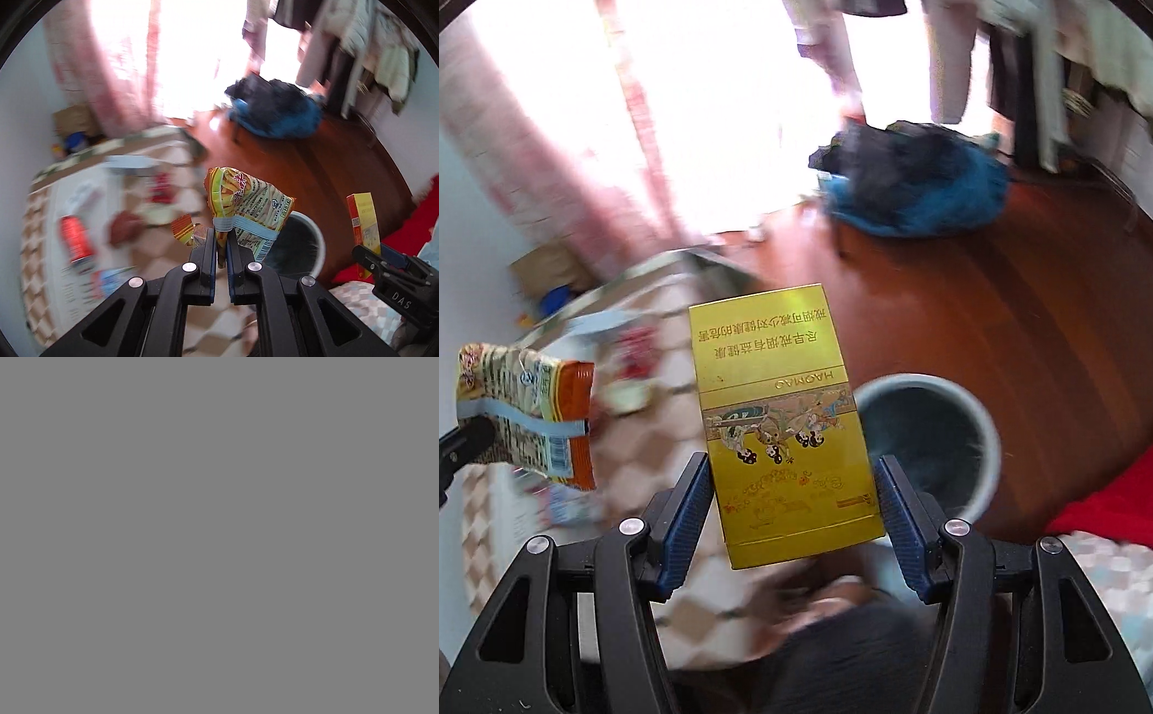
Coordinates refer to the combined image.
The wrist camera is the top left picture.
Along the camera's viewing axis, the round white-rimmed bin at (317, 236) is 46.7cm out.
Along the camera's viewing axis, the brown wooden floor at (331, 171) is 97.3cm out.
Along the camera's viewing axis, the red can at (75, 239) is 21.2cm out.
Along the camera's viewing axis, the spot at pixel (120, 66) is 60.7cm out.
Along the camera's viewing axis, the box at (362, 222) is 13.7cm out.
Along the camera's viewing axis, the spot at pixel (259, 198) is 12.3cm out.
